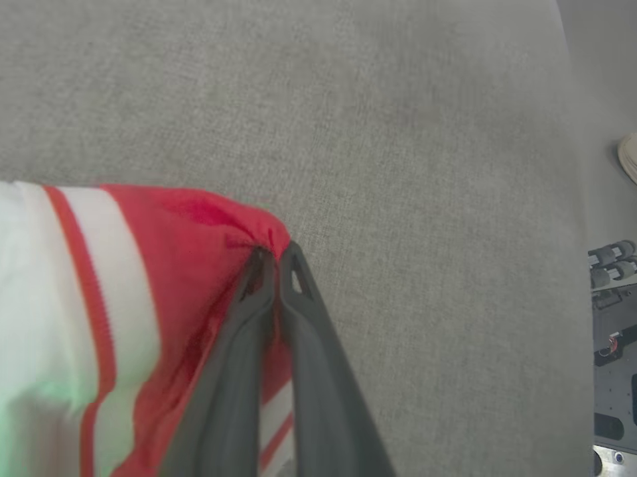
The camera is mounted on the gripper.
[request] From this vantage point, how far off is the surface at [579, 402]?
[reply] I'd say 16.3 centimeters.
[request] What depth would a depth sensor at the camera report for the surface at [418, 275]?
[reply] Around 15.7 centimeters.
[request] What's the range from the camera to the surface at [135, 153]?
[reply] About 14.0 centimeters from the camera.
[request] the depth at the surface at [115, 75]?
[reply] Its depth is about 15.3 centimeters.
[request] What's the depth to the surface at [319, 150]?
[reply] Roughly 16.4 centimeters.
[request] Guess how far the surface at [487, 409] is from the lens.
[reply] Roughly 14.9 centimeters.
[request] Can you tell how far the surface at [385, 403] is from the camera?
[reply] Maybe 13.5 centimeters.
